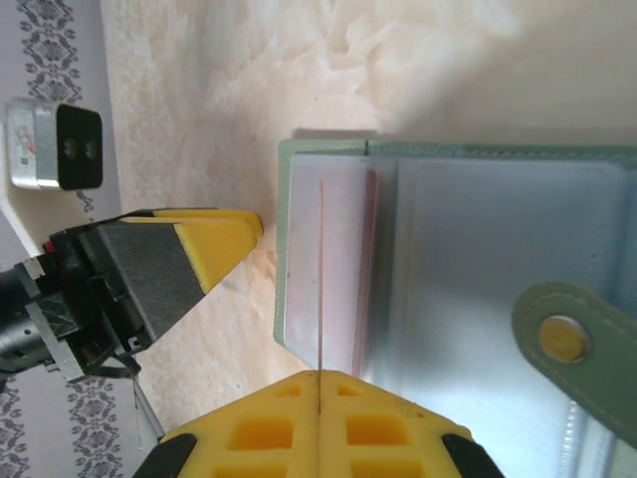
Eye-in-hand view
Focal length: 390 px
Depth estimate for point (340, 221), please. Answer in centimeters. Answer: 16.1
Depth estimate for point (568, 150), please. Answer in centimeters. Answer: 9.3
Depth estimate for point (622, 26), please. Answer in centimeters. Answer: 8.3
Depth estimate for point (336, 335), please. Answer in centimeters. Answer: 17.0
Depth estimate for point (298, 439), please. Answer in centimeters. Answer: 6.3
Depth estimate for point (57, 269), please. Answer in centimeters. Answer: 18.1
